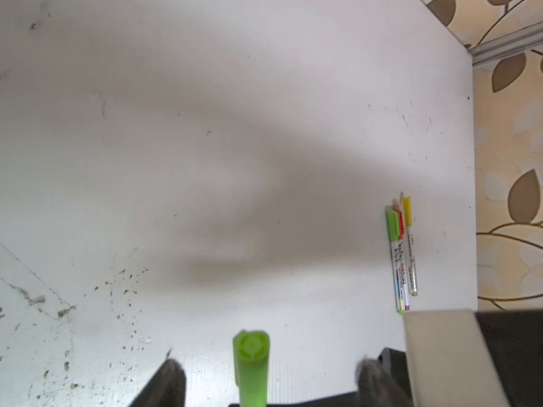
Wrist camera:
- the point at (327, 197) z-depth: 35.4 centimetres
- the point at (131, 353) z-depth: 21.5 centimetres
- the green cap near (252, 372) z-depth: 10.0 centimetres
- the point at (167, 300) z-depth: 23.2 centimetres
